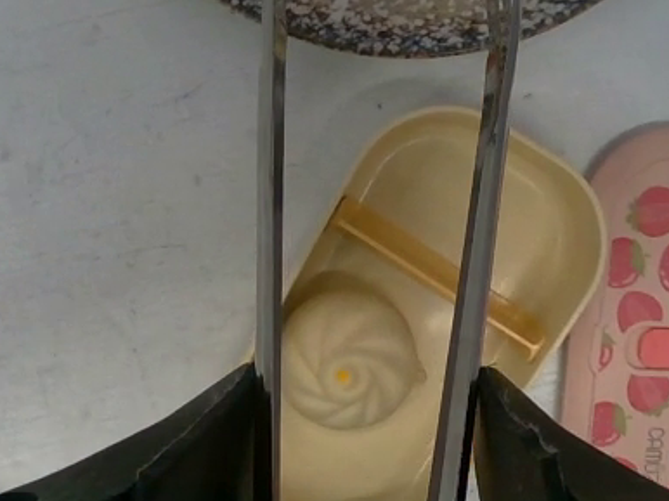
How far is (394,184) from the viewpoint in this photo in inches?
11.29

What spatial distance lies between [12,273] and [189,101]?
0.355 ft

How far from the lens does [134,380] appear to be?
0.31 m

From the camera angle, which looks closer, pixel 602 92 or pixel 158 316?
pixel 602 92

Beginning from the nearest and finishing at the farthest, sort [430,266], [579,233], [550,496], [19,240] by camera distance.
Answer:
[550,496]
[579,233]
[430,266]
[19,240]

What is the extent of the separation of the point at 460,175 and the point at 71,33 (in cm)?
16.7

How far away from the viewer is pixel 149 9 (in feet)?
0.94

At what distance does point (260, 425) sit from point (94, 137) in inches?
7.71

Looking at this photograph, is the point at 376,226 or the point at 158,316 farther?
the point at 158,316

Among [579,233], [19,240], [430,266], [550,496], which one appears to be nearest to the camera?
[550,496]

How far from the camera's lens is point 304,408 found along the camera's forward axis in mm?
272

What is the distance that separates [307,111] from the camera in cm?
28.9

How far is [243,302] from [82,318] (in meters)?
0.07

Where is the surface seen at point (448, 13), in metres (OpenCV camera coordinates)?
(0.044, -0.091, 0.267)

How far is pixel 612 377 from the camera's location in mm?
287

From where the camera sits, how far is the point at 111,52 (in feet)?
0.95

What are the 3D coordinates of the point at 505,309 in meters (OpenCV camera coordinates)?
(0.073, 0.025, 0.283)

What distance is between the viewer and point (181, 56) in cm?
28.9

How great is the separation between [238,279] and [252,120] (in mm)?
68

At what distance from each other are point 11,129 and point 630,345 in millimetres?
278

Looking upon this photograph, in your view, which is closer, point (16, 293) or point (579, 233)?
point (579, 233)

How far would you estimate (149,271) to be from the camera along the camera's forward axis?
0.30 meters

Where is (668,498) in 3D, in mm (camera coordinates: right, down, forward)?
(39, 29, 75)
